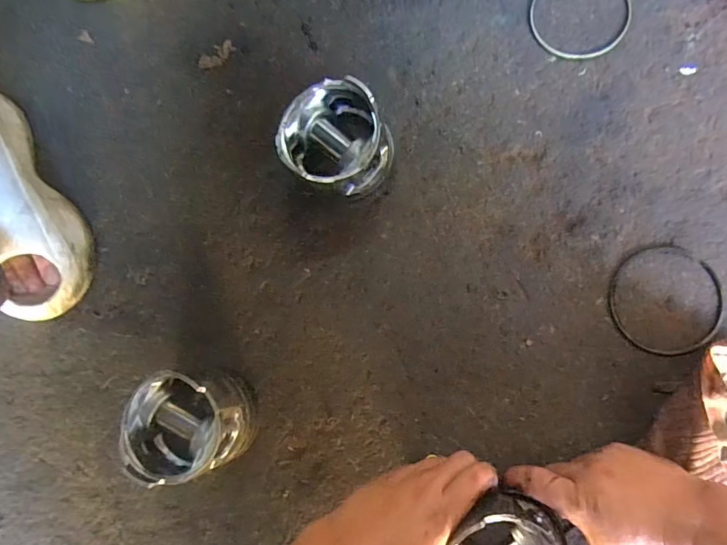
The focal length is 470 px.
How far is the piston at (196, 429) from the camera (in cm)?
43.6
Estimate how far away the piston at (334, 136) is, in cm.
45.2
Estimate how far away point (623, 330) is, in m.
0.43
